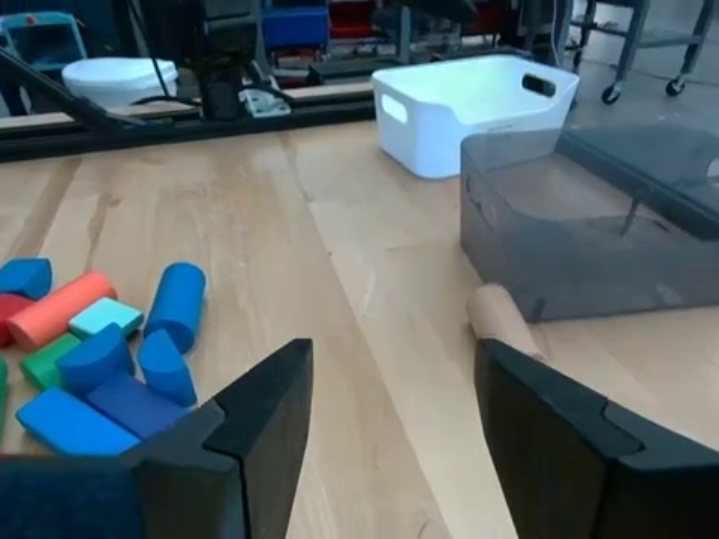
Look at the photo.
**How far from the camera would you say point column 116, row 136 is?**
about 58.1cm

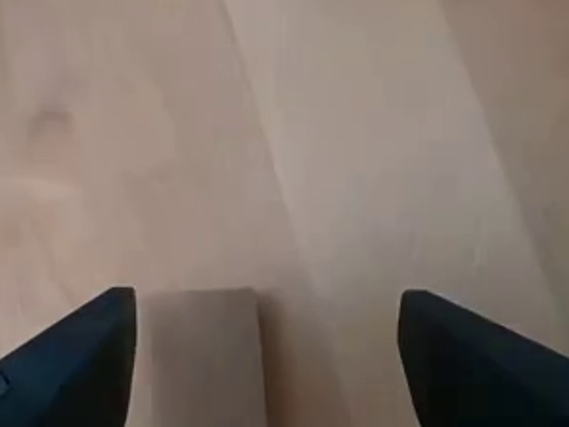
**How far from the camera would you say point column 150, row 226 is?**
about 14.7cm

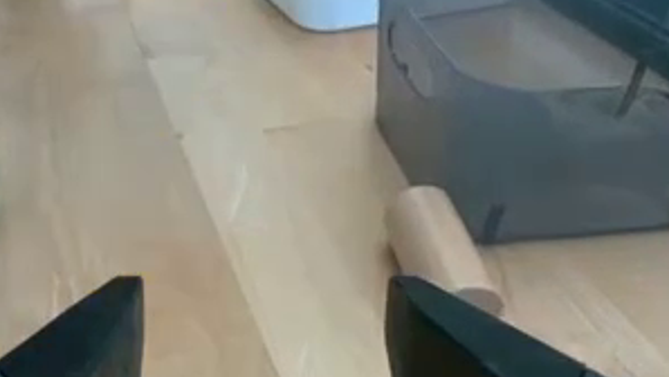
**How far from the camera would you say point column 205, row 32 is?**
about 49.0cm

